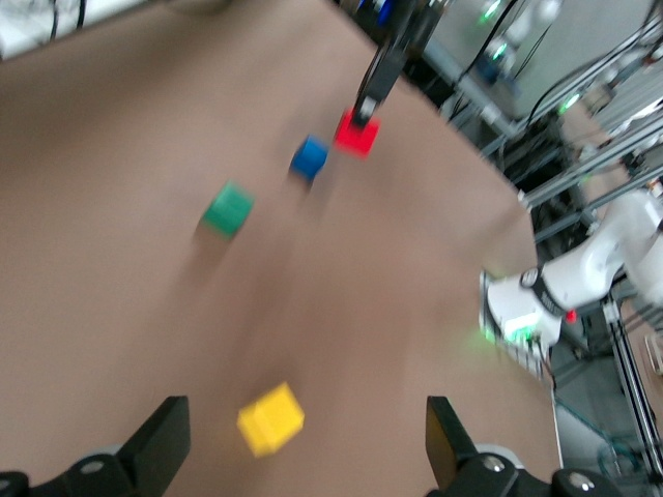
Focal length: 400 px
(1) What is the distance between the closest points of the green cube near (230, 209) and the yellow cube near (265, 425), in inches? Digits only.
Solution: 9
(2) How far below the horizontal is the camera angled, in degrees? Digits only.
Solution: 41
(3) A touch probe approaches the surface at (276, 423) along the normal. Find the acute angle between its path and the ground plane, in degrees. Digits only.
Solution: 81
